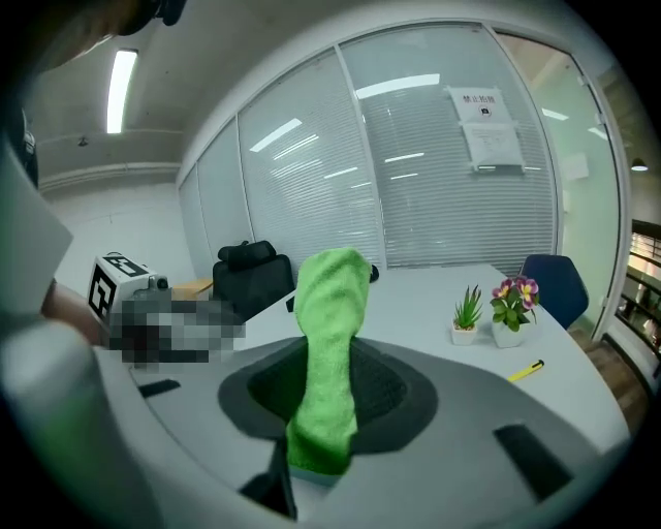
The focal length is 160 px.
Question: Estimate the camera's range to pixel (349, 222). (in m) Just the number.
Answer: 0.902

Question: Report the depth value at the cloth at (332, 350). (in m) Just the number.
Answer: 0.092

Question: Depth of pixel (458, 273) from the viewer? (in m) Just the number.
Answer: 0.596

